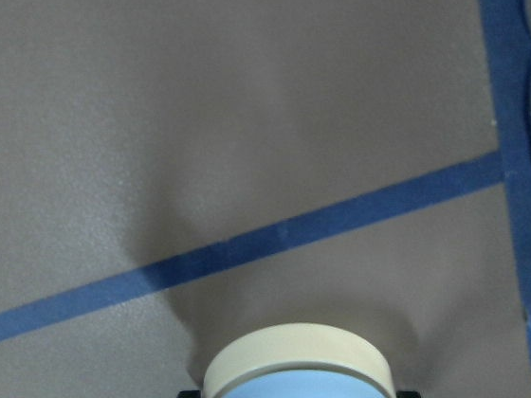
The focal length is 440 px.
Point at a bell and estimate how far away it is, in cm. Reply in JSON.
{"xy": [297, 367], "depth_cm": 12.9}
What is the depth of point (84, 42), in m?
0.106
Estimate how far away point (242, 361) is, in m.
0.134
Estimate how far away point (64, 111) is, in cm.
11.4
